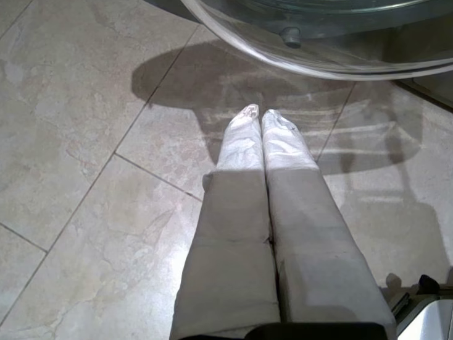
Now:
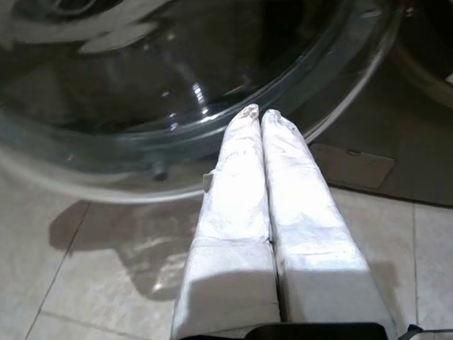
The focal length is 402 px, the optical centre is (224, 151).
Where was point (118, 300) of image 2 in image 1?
[190, 161]
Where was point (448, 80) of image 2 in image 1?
out of view
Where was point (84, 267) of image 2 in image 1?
[162, 122]
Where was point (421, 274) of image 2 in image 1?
out of view
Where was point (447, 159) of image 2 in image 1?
out of view
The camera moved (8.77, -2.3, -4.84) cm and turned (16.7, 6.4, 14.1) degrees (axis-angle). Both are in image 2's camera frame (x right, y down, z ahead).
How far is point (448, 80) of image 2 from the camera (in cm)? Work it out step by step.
Match in image 1: out of view, so can't triangulate
Depth: about 62.1 cm
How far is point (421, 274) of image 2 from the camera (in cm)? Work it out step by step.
Match in image 1: out of view, so can't triangulate
Depth: about 78.2 cm
